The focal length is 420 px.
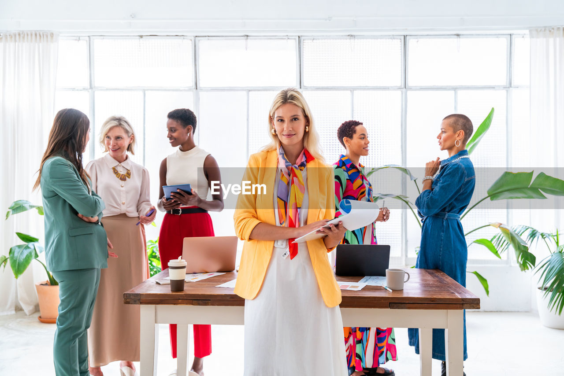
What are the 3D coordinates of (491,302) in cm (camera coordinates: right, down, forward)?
(230, 126, 462)

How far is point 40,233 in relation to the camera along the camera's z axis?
4609mm

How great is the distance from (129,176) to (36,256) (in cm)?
200

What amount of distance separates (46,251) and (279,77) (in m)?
3.21

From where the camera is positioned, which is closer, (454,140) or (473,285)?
(454,140)

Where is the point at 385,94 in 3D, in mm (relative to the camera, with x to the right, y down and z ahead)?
(1177, -1067, 4785)

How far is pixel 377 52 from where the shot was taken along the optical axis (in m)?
4.77

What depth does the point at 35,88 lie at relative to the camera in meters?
4.60

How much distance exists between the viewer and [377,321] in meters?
1.88

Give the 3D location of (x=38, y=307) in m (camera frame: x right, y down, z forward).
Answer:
(-2.67, 1.32, 4.61)

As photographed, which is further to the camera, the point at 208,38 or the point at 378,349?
the point at 208,38

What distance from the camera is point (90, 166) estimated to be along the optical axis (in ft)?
9.32

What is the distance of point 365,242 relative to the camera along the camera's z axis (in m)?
2.82

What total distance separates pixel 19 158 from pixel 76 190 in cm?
295

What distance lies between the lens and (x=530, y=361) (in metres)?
3.19

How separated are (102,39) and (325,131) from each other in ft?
9.14

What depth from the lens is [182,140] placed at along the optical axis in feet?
9.48

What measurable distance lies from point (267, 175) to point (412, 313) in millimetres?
892

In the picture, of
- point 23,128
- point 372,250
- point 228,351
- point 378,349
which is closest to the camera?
point 372,250

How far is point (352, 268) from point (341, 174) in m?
0.76

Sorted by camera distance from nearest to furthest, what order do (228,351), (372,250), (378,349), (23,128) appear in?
(372,250)
(378,349)
(228,351)
(23,128)

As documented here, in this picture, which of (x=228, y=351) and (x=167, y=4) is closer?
(x=228, y=351)

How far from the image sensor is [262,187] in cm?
170
